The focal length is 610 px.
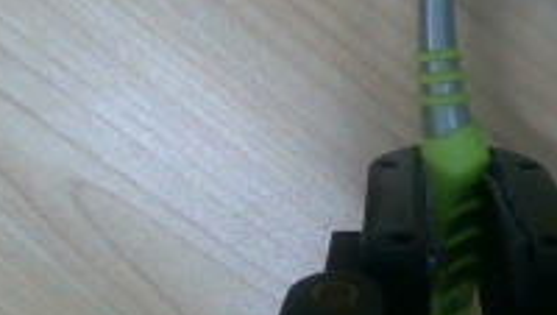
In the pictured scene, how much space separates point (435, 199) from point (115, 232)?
0.073 m

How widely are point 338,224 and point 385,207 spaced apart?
0.043 m

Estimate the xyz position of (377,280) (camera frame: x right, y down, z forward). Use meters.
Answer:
(0.013, 0.015, 0.075)

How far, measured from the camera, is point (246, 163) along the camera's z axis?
0.128 metres

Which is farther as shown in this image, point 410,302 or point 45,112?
point 45,112

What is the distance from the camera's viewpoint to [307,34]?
12.3cm

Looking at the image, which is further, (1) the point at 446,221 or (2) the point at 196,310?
(2) the point at 196,310

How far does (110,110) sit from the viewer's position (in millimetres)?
134

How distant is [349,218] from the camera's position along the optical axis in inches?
4.91

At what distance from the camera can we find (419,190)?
8.6 centimetres

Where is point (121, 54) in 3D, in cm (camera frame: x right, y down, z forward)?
(-3.1, -2.1, 13.2)

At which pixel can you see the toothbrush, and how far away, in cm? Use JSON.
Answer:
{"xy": [441, 48], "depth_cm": 8.9}

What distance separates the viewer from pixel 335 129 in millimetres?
124

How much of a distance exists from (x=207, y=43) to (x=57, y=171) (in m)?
0.042

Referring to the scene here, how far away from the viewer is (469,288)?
0.307 ft

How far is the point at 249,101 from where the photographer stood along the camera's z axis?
0.127 metres

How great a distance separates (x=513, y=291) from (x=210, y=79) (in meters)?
0.078
